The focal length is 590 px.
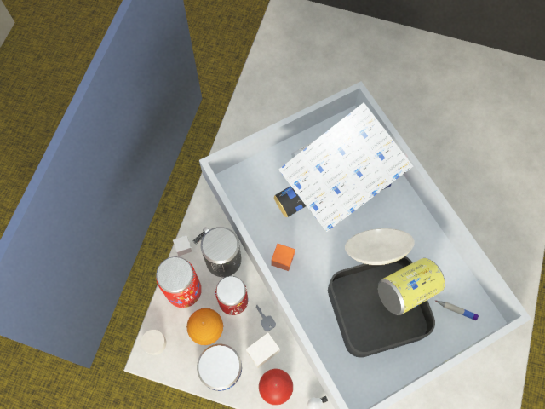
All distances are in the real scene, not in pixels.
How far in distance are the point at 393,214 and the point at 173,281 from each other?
49.5 centimetres

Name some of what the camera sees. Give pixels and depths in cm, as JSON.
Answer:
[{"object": "block", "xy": [262, 350], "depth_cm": 111.4}, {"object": "tray", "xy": [370, 314], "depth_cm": 117.7}, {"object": "box", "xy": [346, 167], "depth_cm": 112.5}, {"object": "key", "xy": [266, 320], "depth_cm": 117.4}]

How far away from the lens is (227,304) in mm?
1093

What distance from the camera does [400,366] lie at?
3.753 ft

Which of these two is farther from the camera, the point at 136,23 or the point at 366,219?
the point at 136,23

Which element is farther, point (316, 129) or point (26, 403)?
point (26, 403)

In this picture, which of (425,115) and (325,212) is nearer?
(325,212)

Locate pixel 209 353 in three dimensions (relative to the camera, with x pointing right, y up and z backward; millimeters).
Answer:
(-119, -283, -1119)

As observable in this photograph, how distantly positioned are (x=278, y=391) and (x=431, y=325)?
32.1 centimetres

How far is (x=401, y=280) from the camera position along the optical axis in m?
1.090

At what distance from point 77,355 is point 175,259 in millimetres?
755

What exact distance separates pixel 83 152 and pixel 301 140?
0.491m

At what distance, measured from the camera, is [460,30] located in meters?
1.402

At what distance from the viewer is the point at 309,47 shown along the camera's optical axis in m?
1.419

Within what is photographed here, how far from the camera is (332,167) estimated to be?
1129 millimetres

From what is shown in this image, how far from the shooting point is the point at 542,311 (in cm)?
186.3

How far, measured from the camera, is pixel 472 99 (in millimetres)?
1370

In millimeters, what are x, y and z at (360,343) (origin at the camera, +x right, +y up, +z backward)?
(174, -274, -1156)
